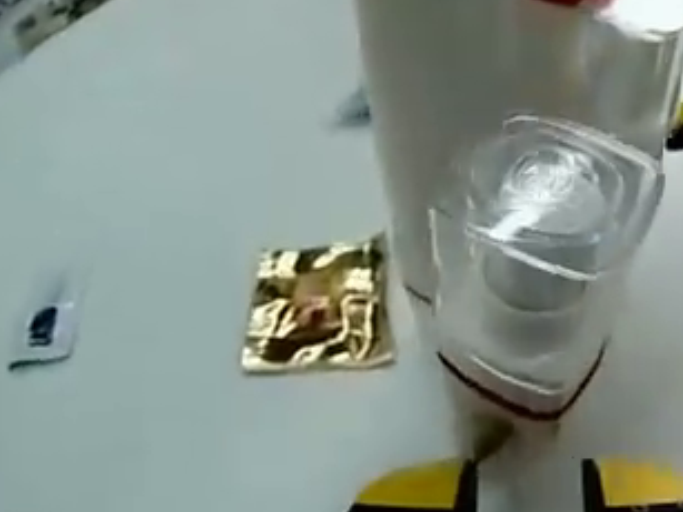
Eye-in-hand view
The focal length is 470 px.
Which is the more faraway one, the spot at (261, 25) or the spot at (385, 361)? The spot at (261, 25)
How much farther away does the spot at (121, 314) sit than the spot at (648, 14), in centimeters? 13.6 cm
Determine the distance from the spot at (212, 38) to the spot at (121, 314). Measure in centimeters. 33.2 cm
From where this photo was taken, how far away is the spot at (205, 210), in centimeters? 25.8 cm
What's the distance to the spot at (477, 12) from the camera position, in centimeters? 8.4 cm
